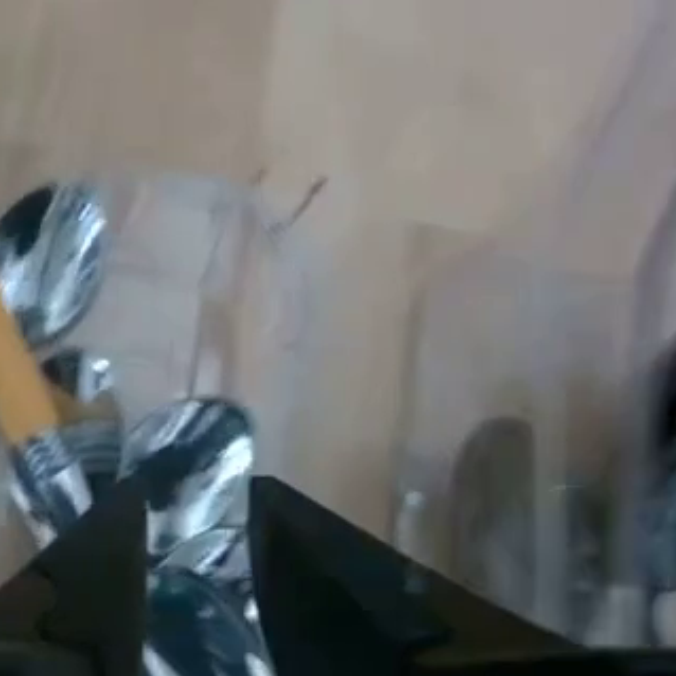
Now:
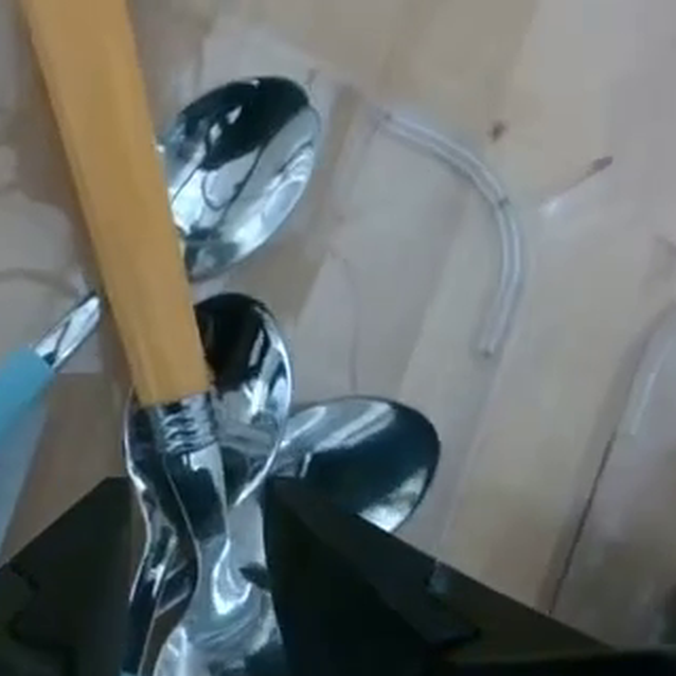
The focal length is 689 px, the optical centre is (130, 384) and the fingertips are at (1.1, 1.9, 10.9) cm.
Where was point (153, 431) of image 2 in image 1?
[23, 462]
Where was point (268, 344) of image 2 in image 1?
[99, 379]
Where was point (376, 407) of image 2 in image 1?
[191, 405]
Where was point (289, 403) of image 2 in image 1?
[127, 418]
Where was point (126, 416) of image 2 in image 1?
[7, 457]
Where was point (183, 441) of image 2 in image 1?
[47, 464]
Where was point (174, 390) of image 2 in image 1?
[30, 428]
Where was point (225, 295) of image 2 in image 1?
[62, 351]
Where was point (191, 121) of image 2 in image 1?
[3, 232]
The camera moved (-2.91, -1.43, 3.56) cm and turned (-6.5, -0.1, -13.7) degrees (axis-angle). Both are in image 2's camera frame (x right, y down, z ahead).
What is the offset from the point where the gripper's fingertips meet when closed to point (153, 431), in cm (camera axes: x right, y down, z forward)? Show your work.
Match in image 1: (23, 462)
Lens distortion: small
Corrected for the turn = (23, 462) rotated by (6.5, 0.1, 13.7) degrees = (19, 357)
Parallax in x = 19 − 153 = -134 px
Pixels from centre = 19 − 130 = -111 px
Depth = (focal length × move right − pixels from centre × move ahead) ÷ parallax = (689 × (-2.91) − (-111) × 3.56) ÷ (-134) = (-2004.99 − (-395.16)) ÷ (-134) = -1609.83 ÷ (-134) = 12.0 cm
Right of the camera = (x − centre x) × depth ÷ focal length = (153 − 130) × 12.0 ÷ 689 = 0.4 cm
Down from the camera = (y − centre y) × depth ÷ focal length = (431 − 384) × 12.0 ÷ 689 = 0.8 cm
From the fingertips = (right, down, depth) − fingertips = (0.4, 0.8, 12.0) − (1.1, 1.9, 10.9) = (-0.7, -1.1, 1.1) cm
If I closed now, would that point be between the fingertips? maybe
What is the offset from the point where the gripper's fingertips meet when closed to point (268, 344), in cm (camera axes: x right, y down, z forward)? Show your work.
Match in image 1: (99, 379)
Lens distortion: small
Corrected for the turn = (99, 379) rotated by (6.5, 0.1, 13.7) degrees = (111, 294)
Parallax in x = 111 − 268 = -157 px
Pixels from centre = 111 − 130 = -19 px
Depth = (focal length × move right − pixels from centre × move ahead) ÷ parallax = (689 × (-2.91) − (-19) × 3.56) ÷ (-157) = (-2004.99 − (-67.64)) ÷ (-157) = -1937.35 ÷ (-157) = 12.3 cm
Right of the camera = (x − centre x) × depth ÷ focal length = (268 − 130) × 12.3 ÷ 689 = 2.5 cm
Down from the camera = (y − centre y) × depth ÷ focal length = (344 − 384) × 12.3 ÷ 689 = -0.7 cm
From the fingertips = (right, down, depth) − fingertips = (2.5, -0.7, 12.3) − (1.1, 1.9, 10.9) = (1.4, -2.6, 1.4) cm
If I closed now, would that point be between the fingertips? no
